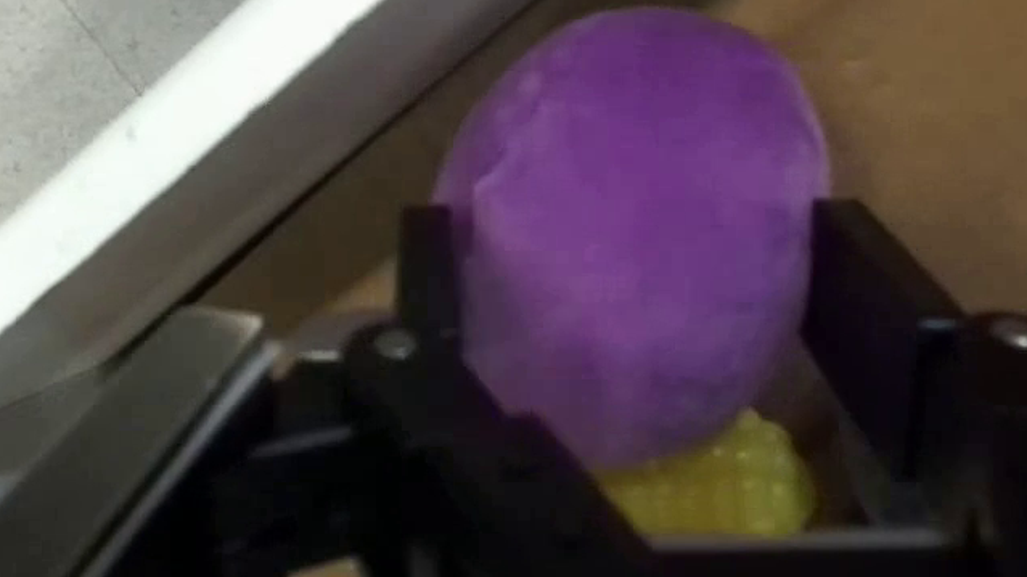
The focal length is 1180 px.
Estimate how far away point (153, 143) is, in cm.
15.3
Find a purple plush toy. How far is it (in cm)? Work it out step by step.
Position in the image: (627, 190)
Edge pixels: (598, 15), (686, 448)
Size in the image = sqrt((686 - 598)^2 + (448 - 15)^2) = 442 px
Real size: about 6.1 cm
Depth = focal length * real size / size in the image = 1180 * 6.1 / 442 = 16.3 cm
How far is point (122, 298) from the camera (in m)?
0.198
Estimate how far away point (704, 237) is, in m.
0.154
